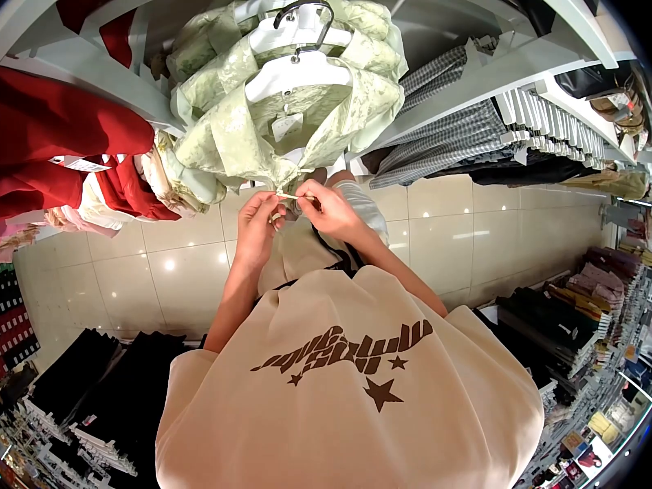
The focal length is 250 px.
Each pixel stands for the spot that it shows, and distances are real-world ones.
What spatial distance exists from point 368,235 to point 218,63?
0.370m

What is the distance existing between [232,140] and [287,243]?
10.70 inches

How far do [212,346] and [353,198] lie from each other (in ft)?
1.878

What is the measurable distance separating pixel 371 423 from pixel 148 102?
1.592ft

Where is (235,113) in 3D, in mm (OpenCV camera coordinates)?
(-106, -160, 261)

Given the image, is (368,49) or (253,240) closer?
(368,49)

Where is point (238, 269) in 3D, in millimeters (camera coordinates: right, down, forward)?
(-154, 44, 423)

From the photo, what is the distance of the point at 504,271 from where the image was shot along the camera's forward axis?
79.97 inches

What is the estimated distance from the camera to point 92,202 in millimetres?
481

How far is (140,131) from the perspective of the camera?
0.219m

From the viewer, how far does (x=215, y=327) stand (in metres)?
0.425

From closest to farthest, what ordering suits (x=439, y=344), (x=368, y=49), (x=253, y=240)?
(x=439, y=344)
(x=368, y=49)
(x=253, y=240)

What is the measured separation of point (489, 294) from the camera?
73.01 inches

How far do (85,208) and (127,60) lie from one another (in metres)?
0.545

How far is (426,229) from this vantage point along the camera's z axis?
5.245ft

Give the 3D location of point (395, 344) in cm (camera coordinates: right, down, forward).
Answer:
(8.9, 12.5, 29.0)

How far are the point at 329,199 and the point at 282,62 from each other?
0.821 ft

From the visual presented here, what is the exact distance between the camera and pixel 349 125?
35.7 cm

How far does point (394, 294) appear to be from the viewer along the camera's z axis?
0.360m

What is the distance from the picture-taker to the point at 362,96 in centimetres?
31.8

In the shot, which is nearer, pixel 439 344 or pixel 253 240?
pixel 439 344

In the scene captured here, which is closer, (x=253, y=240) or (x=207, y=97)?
(x=207, y=97)

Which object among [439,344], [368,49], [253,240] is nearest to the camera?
[439,344]
